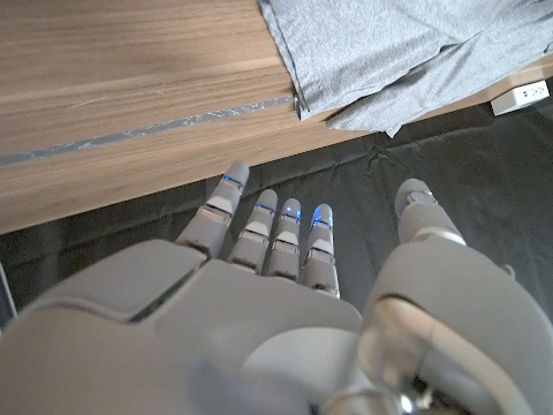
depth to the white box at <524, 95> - 66.4cm
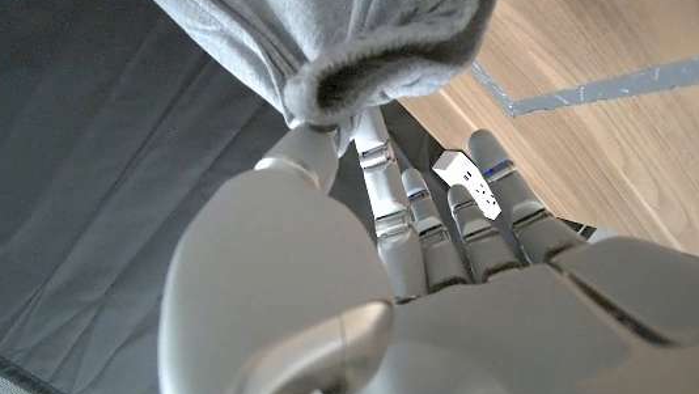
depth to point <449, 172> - 53.7cm
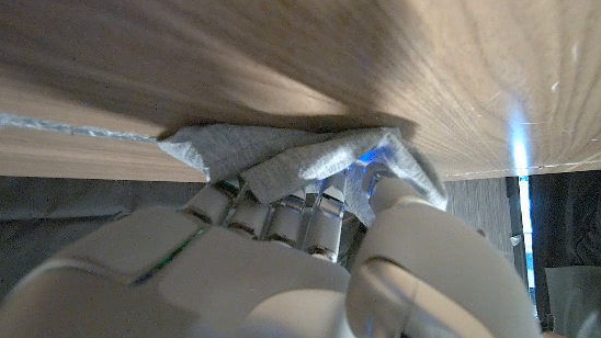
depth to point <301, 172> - 9.9cm
